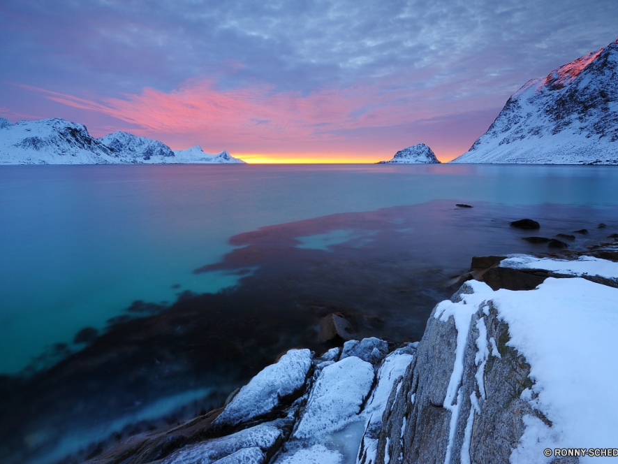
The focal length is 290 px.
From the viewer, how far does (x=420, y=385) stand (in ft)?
12.9

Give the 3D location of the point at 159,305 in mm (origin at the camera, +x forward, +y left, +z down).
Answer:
(10140, 5353, 2643)

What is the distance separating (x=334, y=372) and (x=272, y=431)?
159cm

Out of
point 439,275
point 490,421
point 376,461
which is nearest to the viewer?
point 490,421

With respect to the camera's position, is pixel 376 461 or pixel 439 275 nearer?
pixel 376 461

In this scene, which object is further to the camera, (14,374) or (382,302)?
(382,302)

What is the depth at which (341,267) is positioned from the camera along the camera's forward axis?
13273mm

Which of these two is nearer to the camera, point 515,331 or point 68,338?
point 515,331

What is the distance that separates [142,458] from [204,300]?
19.8ft

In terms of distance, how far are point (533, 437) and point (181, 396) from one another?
6.52 metres

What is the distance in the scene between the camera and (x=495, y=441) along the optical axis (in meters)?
2.56

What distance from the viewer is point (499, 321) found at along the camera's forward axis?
3.30m

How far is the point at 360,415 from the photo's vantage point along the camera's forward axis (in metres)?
4.81

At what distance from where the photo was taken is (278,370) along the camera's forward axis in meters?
5.81

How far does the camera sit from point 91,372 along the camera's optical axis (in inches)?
273

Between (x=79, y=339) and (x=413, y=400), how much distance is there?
9.30 meters

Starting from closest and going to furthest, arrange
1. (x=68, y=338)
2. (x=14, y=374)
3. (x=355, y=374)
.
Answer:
(x=355, y=374) → (x=14, y=374) → (x=68, y=338)

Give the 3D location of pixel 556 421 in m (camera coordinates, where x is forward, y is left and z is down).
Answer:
(2.24, -1.90, 1.46)

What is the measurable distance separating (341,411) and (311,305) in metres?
5.19

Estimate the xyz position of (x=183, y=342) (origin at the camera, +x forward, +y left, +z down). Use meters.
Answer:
(8.07, 3.58, 3.17)

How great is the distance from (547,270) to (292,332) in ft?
23.8

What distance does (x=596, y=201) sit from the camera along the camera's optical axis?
3244cm

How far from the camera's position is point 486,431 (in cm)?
269
